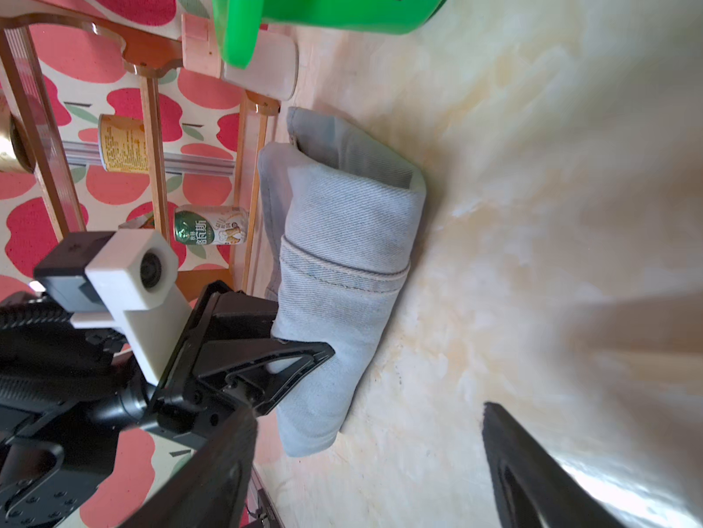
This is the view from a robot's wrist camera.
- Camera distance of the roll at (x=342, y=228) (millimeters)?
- 146 millimeters
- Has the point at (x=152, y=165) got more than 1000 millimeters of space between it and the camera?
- No
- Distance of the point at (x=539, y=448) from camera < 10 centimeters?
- Yes
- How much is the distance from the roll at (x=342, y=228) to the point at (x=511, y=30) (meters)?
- 0.103 meters
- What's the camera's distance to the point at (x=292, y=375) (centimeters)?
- 19.0 centimeters
